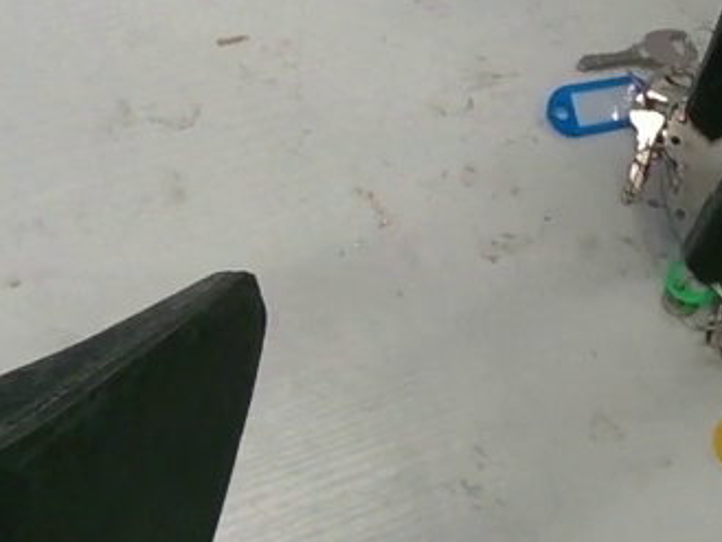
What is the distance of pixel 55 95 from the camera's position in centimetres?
39.0

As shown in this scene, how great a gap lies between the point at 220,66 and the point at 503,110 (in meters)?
0.12

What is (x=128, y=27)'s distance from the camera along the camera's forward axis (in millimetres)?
400

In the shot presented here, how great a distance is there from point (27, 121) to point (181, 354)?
29.0 cm

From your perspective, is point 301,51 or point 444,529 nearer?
point 444,529

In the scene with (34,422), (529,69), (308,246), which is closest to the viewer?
(34,422)

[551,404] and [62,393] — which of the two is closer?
[62,393]

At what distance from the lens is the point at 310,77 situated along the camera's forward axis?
39.3cm

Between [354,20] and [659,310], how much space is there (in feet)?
0.57

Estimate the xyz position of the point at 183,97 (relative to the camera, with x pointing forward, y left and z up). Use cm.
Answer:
(39.0, 6.8, 6.9)

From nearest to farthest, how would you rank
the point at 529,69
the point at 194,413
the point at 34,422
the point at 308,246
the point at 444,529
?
the point at 34,422
the point at 194,413
the point at 444,529
the point at 308,246
the point at 529,69

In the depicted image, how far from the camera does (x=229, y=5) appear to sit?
405mm

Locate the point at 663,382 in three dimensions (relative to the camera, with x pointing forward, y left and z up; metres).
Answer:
(0.350, -0.114, -0.043)

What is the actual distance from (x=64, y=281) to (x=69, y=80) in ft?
0.27

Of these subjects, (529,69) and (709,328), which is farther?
(529,69)

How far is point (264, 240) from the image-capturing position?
0.37m

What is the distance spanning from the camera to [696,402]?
1.138 ft

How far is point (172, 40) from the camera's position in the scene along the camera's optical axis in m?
0.40

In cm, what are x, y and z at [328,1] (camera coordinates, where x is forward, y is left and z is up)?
(40.6, 1.3, 11.5)

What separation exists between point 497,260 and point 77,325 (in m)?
0.15

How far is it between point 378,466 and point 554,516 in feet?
0.21

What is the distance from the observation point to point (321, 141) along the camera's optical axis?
38.3 cm

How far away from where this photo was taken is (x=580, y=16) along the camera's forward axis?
1.326ft
